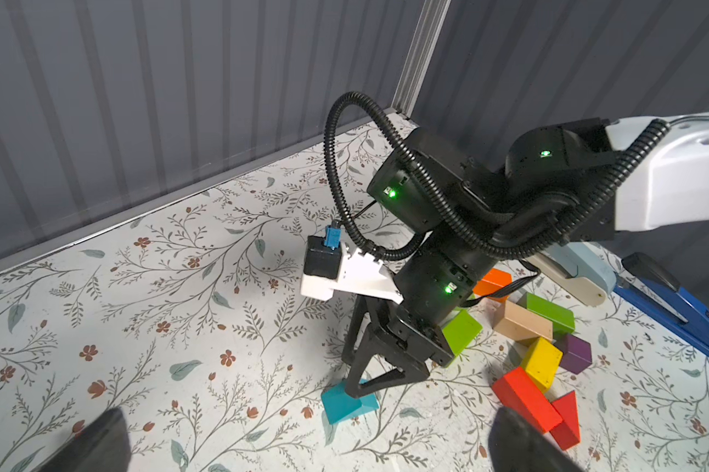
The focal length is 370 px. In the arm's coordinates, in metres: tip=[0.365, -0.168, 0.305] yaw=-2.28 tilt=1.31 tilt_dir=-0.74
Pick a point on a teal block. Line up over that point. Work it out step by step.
Teal block: at (342, 405)
Spot straight below the gripper: below the image
Gap right in the image ≈ 0.072 m
Gap up in the image ≈ 0.120 m
Image right, in the arm's axes = (cos(yaw), sin(yaw)) = (cos(-2.28), sin(-2.28)) = (-0.651, -0.759)
Image up, in the arm's axes = (-sin(yaw), cos(yaw)) = (0.759, -0.651)
Move = gap right * image right + gap up * image up = 0.072 * (-0.651, -0.759) + 0.120 * (0.759, -0.651) = (0.044, -0.133) m
New position = tip + move = (0.365, -0.168) + (0.044, -0.133) = (0.409, -0.301) m
Length of the move = sqrt(0.044^2 + (-0.133)^2) = 0.140 m
Lined up before moving (within 0.02 m)? 0.140 >= 0.02, so no
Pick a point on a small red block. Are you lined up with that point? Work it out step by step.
Small red block: at (513, 389)
Spot straight below the gripper: below the image
Gap right in the image ≈ 0.261 m
Gap up in the image ≈ 0.142 m
Image right, in the arm's axes = (cos(yaw), sin(yaw)) = (cos(-2.28), sin(-2.28)) = (-0.651, -0.759)
Image up, in the arm's axes = (-sin(yaw), cos(yaw)) = (0.759, -0.651)
Move = gap right * image right + gap up * image up = 0.261 * (-0.651, -0.759) + 0.142 * (0.759, -0.651) = (-0.062, -0.291) m
New position = tip + move = (0.365, -0.168) + (-0.062, -0.291) = (0.303, -0.459) m
Length of the move = sqrt((-0.062)^2 + (-0.291)^2) = 0.298 m
Lined up (within 0.02 m)? 0.298 >= 0.02, so no
